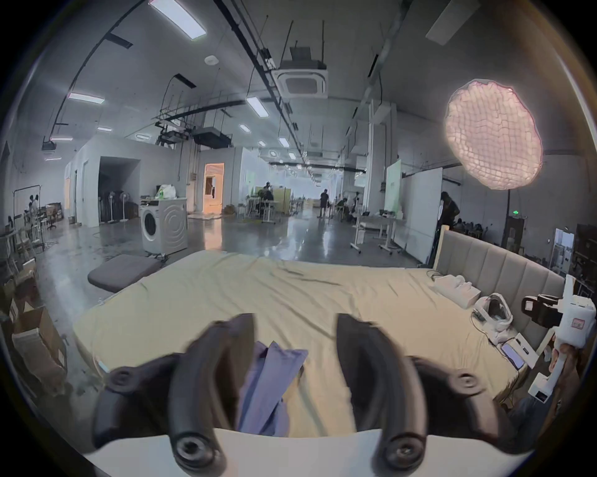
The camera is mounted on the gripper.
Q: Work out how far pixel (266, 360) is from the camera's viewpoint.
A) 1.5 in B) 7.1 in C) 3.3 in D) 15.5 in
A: D
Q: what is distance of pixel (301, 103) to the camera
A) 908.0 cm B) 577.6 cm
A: B
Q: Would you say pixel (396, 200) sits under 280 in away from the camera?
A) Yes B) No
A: A
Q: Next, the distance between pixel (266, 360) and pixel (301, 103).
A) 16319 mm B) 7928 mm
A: B
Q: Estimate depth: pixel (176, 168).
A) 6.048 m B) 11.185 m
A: A
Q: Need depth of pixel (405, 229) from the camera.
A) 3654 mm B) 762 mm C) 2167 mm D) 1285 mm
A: A
